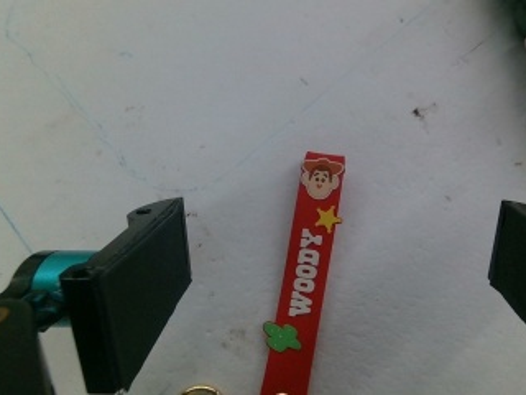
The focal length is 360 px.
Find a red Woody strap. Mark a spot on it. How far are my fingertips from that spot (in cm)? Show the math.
Where the fingertips would meet: at (334, 221), depth: about 11.4 cm
Red Woody strap: at (293, 331), depth: about 13.2 cm
Ahead = object depth - fingertip depth = 13.2 - 11.4 = 1.8 cm
Right of the fingertips: about -1.4 cm
Down from the fingertips: about 4.2 cm
Total distance = sqrt(ahead^2 + right^2 + down^2) = sqrt(1.8^2 + (-1.4)^2 + 4.2^2) = 4.8 cm
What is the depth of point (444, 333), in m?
0.136
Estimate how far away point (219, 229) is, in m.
0.152
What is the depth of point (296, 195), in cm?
15.7
